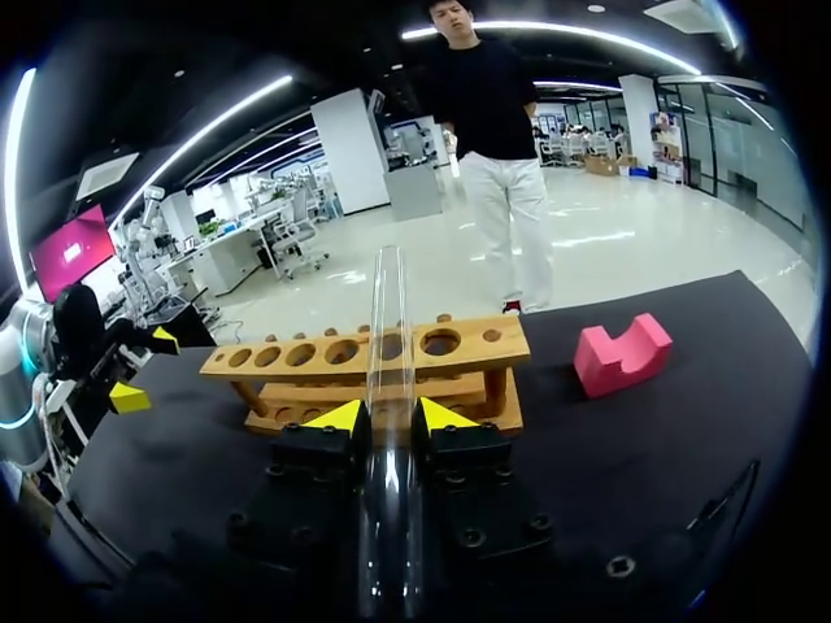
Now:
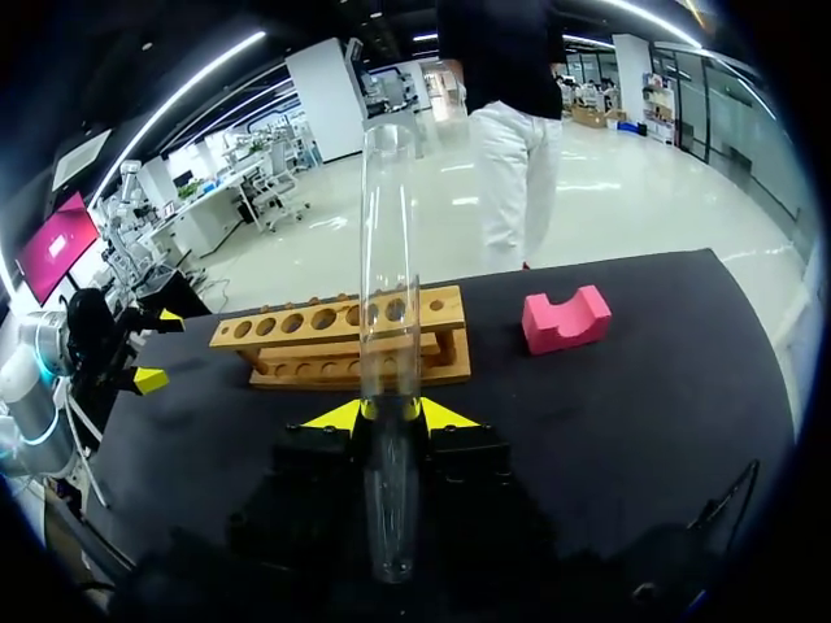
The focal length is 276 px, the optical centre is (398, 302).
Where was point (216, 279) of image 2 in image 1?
[229, 320]
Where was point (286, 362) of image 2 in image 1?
[290, 406]
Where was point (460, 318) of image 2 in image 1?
[523, 350]
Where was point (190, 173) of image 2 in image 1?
[212, 212]
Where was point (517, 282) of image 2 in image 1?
[561, 321]
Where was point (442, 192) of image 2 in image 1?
[460, 248]
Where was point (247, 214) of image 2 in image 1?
[266, 259]
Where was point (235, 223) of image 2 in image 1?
[253, 267]
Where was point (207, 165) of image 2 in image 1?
[229, 206]
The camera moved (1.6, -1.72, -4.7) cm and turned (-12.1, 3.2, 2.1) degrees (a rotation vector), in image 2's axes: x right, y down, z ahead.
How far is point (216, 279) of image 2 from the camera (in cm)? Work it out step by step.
In image 1: (229, 320)
Lens distortion: too large to triangulate
Depth ≈ 235.7 cm
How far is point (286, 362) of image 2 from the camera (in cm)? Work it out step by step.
In image 1: (290, 406)
Lens distortion: too large to triangulate
Depth ≈ 28.0 cm
